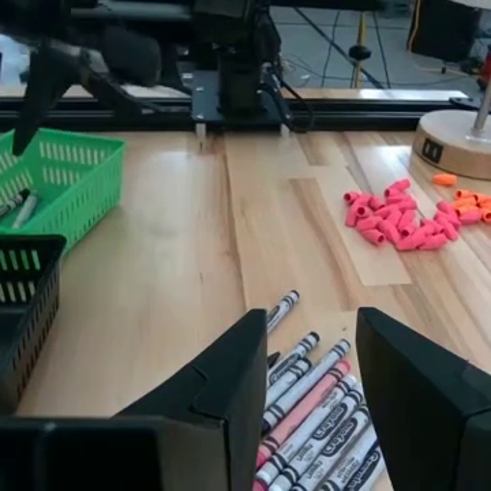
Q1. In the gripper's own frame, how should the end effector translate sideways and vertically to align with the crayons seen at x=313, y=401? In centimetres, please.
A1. 1.1 centimetres to the right, 11.4 centimetres down.

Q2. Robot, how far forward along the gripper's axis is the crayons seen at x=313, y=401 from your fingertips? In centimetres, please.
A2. Approximately 10.9 centimetres.

